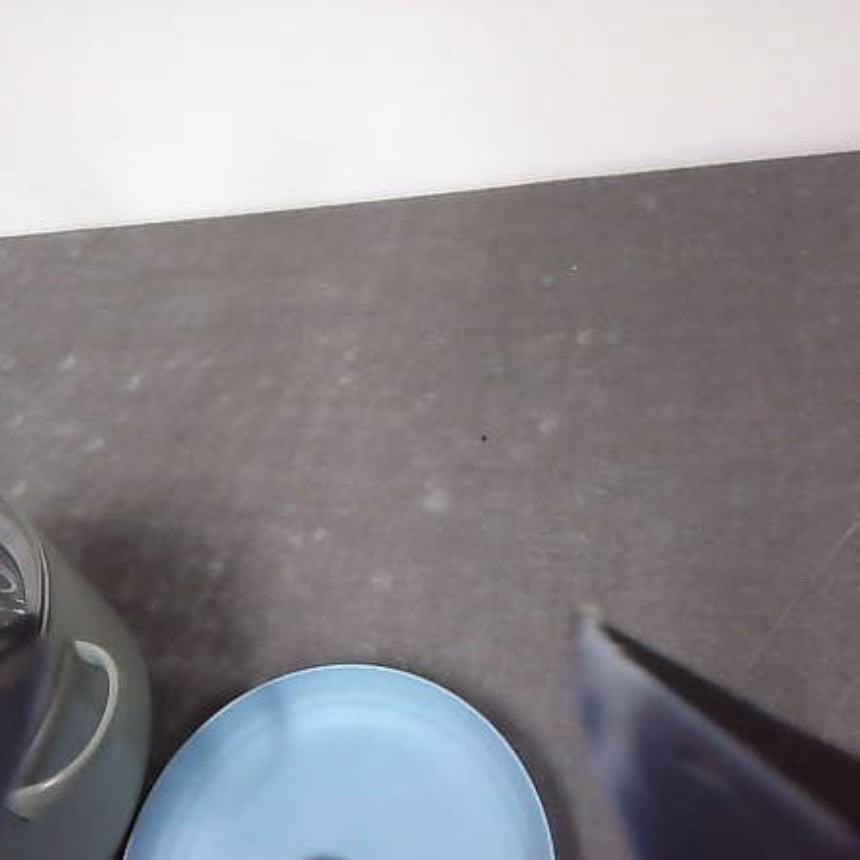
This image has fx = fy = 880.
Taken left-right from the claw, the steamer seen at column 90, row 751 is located three inches left.
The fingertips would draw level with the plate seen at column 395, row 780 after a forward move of nine inches.
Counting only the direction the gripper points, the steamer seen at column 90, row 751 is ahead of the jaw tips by seven inches.
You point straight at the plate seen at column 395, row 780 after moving two inches right and nine inches down.
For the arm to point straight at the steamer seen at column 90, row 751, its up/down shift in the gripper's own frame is six inches down.
